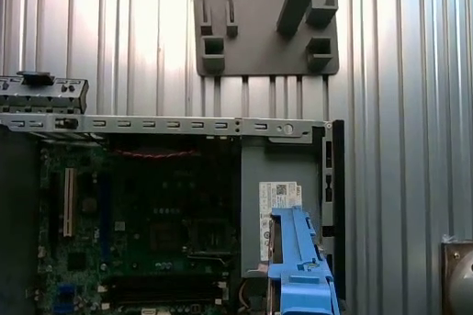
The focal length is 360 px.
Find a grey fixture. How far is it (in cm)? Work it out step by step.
Position in the image: (262, 12)
Opposite edges: (194, 12), (337, 10)
Size in the image = √((337 − 194)² + (12 − 10)²) = 143 px
Physical size ≈ 20.1 cm
Depth = focal length × physical size / size in the image = 360 × 20.1 / 143 = 50.6 cm
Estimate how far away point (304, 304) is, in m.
0.111
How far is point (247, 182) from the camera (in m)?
0.360
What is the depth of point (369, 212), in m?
0.544
